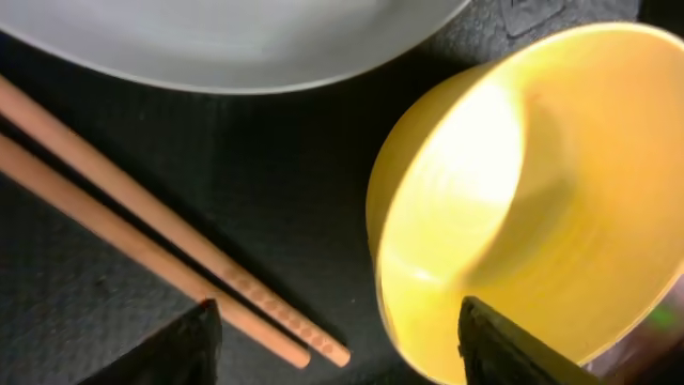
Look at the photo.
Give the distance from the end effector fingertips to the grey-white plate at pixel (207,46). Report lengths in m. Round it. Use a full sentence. The gap between the jaw tips and the grey-white plate at pixel (207,46) is about 0.09m.
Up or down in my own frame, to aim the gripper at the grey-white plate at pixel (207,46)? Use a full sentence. For pointing at the grey-white plate at pixel (207,46), the required vertical shift in gripper coordinates is up.
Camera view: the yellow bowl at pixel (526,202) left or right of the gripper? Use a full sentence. To line up with the yellow bowl at pixel (526,202), the gripper must shift right.
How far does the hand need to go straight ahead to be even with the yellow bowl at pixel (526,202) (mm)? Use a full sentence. In the gripper's forward direction, the gap from the tips to the yellow bowl at pixel (526,202) measures 65mm.
